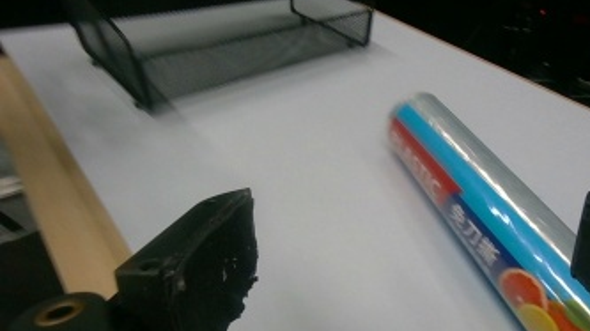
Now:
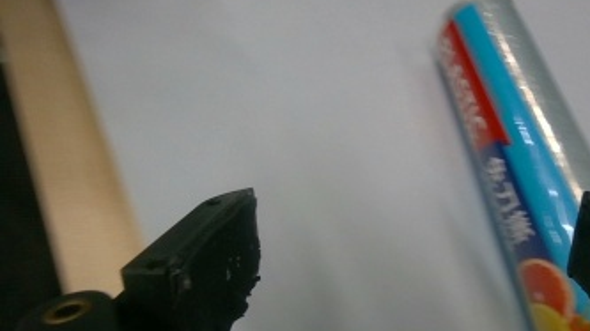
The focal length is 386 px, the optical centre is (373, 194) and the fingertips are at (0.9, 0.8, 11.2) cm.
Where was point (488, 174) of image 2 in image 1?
[453, 220]
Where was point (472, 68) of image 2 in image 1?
[419, 145]
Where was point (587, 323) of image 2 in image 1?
[561, 304]
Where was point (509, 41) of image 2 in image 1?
[440, 122]
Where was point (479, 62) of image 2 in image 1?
[423, 141]
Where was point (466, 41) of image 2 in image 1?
[410, 129]
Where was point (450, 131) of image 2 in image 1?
[416, 199]
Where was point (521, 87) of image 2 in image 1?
[459, 151]
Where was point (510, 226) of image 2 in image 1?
[482, 253]
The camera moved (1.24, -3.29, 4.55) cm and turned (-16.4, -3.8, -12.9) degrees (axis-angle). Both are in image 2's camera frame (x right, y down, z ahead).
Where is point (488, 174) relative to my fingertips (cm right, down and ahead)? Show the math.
In image 1: (453, 220)
Lens distortion: small
With the camera's turn undone = (453, 220) rotated by (16.4, 3.8, 12.9) degrees = (486, 130)
Shift in y = 130 - 174 = -44 px
Pixels from centre = 130 - 194 = -64 px
Depth = (focal length × move down - pixels from centre × move ahead) / shift = (386 × (-3.29) - (-64) × 4.55) / (-44) = (-1269.94 - (-291.2)) / (-44) = -978.74 / (-44) = 22.2 cm
Right of the camera = (x - centre x) × depth / focal length = (488 - 373) × 22.2 / 386 = 6.6 cm
Down from the camera = (y - centre y) × depth / focal length = (174 - 194) × 22.2 / 386 = -1.2 cm
Offset = (right, down, depth) - fingertips = (6.6, -1.2, 22.2) - (0.9, 0.8, 11.2) = (5.7, -2.0, 11.0) cm
Between the fingers? no
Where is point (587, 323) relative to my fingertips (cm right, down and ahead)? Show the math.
In image 1: (561, 304)
Lens distortion: small
With the camera's turn undone = (561, 304) rotated by (16.4, 3.8, 12.9) degrees = (566, 234)
Shift in y = 234 - 323 = -89 px
Pixels from centre = 234 - 194 = 40 px
Depth = (focal length × move down - pixels from centre × move ahead) / shift = (386 × (-3.29) - 40 × 4.55) / (-89) = (-1269.94 - 182) / (-89) = -1451.94 / (-89) = 16.3 cm
Right of the camera = (x - centre x) × depth / focal length = (587 - 373) × 16.3 / 386 = 9.0 cm
Down from the camera = (y - centre y) × depth / focal length = (323 - 194) × 16.3 / 386 = 5.4 cm
Offset = (right, down, depth) - fingertips = (9.0, 5.4, 16.3) - (0.9, 0.8, 11.2) = (8.1, 4.6, 5.1) cm
Between the fingers? no
